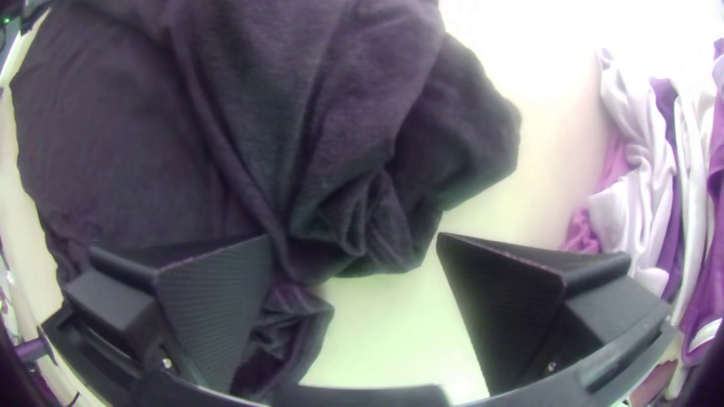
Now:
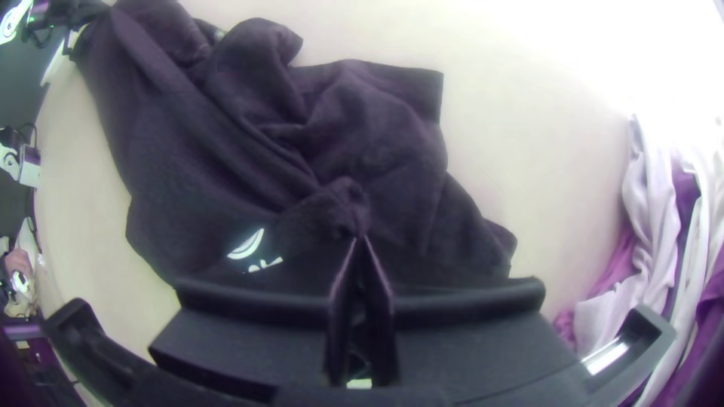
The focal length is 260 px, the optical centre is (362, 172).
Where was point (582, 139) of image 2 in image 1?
[557, 43]
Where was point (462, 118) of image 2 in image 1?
[440, 9]
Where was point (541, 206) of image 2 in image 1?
[533, 95]
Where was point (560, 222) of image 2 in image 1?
[553, 113]
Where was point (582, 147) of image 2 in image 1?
[558, 49]
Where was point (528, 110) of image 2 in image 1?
[501, 10]
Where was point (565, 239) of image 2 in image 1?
[561, 130]
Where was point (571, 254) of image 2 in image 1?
[570, 147]
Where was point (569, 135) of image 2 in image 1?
[544, 37]
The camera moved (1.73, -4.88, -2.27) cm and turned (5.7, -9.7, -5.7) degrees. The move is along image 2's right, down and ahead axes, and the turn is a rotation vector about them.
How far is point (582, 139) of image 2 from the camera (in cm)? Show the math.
In image 1: (557, 43)
Lens distortion: too large to triangulate
Estimated depth ~ 14.9 cm
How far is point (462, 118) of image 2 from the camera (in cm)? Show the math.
In image 1: (440, 9)
Lens distortion: too large to triangulate
Estimated depth ~ 15.7 cm
